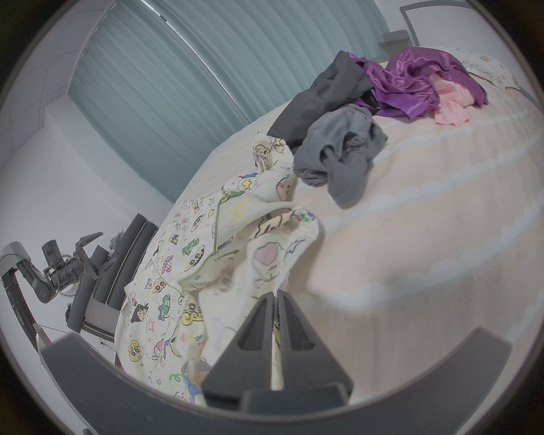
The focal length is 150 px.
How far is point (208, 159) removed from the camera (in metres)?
0.99

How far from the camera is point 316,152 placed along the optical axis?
4.77 inches

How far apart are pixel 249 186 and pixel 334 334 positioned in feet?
0.74

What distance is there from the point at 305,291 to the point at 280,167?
172mm

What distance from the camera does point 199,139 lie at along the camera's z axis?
1365mm

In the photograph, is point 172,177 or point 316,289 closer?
point 316,289

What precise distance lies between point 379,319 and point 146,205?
2.42 meters

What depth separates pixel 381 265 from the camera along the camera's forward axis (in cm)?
9.3

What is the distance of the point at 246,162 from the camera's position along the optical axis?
41.6 cm

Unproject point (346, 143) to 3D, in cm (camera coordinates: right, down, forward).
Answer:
(7.7, -7.7, 13.2)

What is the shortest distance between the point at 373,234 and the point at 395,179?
7.3 centimetres

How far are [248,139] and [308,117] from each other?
1.680 ft

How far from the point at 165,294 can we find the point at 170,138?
1.79 metres

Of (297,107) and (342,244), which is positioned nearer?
(342,244)

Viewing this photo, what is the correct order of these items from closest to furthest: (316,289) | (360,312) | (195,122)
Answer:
(360,312)
(316,289)
(195,122)

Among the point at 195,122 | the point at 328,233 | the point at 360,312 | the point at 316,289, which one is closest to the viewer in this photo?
the point at 360,312

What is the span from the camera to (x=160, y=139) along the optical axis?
131.4cm

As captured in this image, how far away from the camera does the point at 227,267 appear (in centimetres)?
14.9

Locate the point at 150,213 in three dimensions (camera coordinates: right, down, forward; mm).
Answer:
(-1698, -51, 1690)

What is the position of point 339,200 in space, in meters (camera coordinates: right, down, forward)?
(0.067, -0.017, 0.135)

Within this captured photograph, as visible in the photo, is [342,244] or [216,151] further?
[216,151]

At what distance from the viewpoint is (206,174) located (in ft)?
2.16

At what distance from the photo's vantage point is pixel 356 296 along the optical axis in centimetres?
9.2
